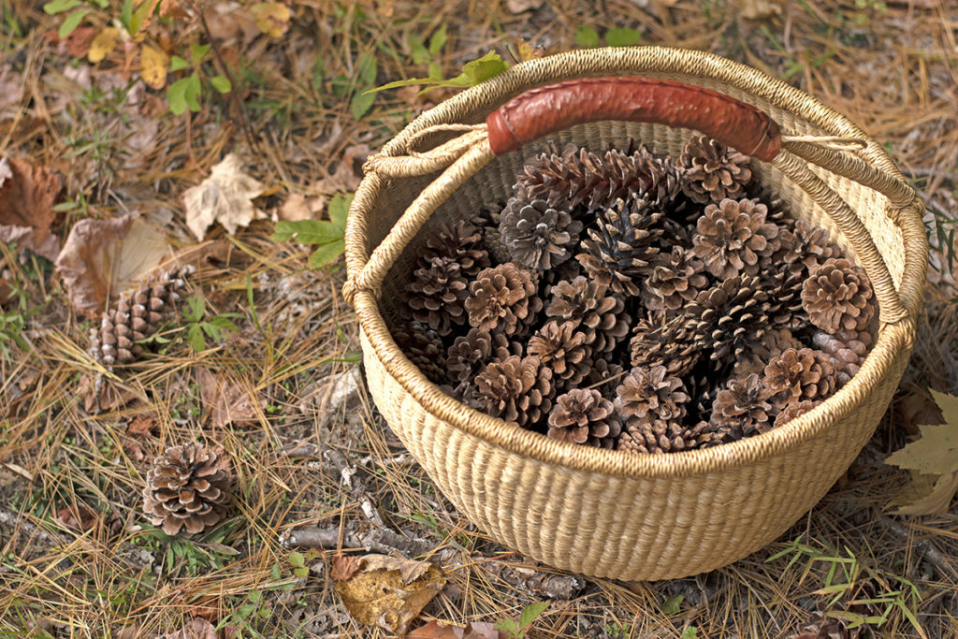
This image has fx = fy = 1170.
Estimate the woven basket near 616,483's real width, not how big it looks in the image. (in centimeters)
34.8
Is the small pine cone near 622,245 nearer to the camera than the pine cone near 137,318, or the other way round?
small pine cone
Is the open pine cone near 187,489's width under 3 cm? True or false?
false
Quick one: is the small pine cone near 622,245 under 7 cm wide? True or false?
true
Width of the pine cone near 137,318 please. (in centimeters)
3.8
Determine the length of the leather handle wrap near 632,107. (in centimeters)
15.9
How big is the pile of pine cones near 638,302 along its longest side in centimeters?
31.2
